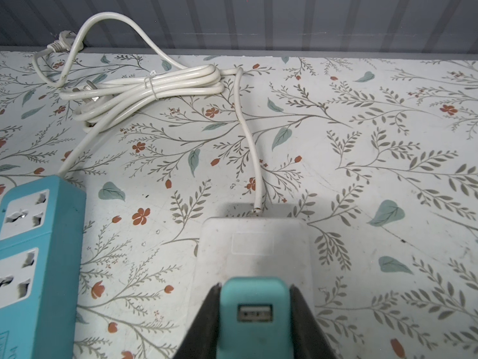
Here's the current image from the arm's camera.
> From the camera's view, would pushing the teal USB plug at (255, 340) on its right side make it slide toward the teal adapter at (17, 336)?
A. yes
B. no
A.
> If a crop mistakenly cut the teal adapter out of the photo, which half was removed, left or right?
A. right
B. left
B.
> Is it false that the teal USB plug is closer to the camera than the teal adapter?
A. yes
B. no
B.
